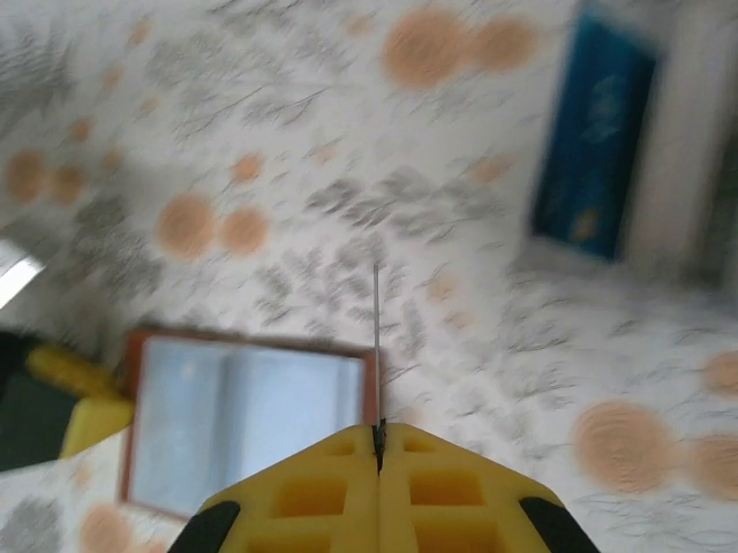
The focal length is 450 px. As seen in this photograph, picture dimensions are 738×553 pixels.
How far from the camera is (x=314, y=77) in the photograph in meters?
0.260

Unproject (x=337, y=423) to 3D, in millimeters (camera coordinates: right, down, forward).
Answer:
(-18, 76, 233)

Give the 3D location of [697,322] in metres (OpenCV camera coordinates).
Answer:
(0.142, 0.020, 0.194)

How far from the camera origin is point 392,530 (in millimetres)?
57

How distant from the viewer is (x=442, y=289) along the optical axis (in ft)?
0.745

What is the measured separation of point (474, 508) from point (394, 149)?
0.679 ft

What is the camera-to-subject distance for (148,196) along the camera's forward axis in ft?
0.936

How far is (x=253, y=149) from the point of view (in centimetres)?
26.7

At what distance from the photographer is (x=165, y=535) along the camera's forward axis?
0.258m

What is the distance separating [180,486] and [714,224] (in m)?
0.304

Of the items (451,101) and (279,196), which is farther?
(279,196)

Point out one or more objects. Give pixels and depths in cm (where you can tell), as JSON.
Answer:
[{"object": "thin pale credit card", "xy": [377, 334], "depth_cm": 23.0}, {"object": "blue credit card", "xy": [596, 151]}, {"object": "holder", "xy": [248, 416], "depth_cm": 24.8}]

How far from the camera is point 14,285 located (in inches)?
8.13

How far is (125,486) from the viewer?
0.268m

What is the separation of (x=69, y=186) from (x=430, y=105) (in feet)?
0.819

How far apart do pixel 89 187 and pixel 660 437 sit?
35.8cm

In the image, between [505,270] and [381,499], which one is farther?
[505,270]

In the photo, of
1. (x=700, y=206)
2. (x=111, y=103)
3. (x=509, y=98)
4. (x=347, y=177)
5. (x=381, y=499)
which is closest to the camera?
(x=381, y=499)
